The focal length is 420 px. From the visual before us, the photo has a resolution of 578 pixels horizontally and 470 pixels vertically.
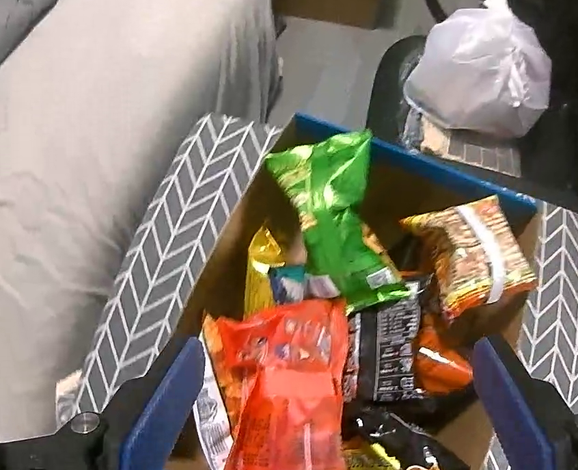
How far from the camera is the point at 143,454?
0.271 ft

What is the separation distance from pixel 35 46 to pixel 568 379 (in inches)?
51.92

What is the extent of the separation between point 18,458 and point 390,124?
724 millimetres

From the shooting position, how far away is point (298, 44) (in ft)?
4.831

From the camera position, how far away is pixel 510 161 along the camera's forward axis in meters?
0.646

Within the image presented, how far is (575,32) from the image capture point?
0.616m

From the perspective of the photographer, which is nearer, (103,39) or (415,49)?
(415,49)

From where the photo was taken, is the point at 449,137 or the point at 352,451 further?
the point at 449,137

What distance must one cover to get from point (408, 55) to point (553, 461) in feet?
2.757

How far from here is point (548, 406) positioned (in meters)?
0.079

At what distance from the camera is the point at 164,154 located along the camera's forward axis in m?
0.824

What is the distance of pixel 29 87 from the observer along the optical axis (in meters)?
0.854

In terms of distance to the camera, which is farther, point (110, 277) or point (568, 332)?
point (110, 277)

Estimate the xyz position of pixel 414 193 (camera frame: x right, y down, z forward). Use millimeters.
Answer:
(108, -36, 349)

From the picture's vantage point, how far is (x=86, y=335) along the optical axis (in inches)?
26.64

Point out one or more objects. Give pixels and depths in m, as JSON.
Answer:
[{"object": "orange packet", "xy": [281, 406], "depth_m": 0.213}, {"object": "box", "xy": [229, 230], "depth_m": 0.305}, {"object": "green bag", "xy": [335, 222], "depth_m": 0.272}, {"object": "bed", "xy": [52, 147], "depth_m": 0.775}, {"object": "white plastic bag", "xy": [484, 79], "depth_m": 0.587}, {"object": "yellow bag", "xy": [257, 269], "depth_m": 0.313}]

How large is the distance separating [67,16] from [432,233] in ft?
3.862

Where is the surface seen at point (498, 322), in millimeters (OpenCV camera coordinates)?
(164, 71, 297)
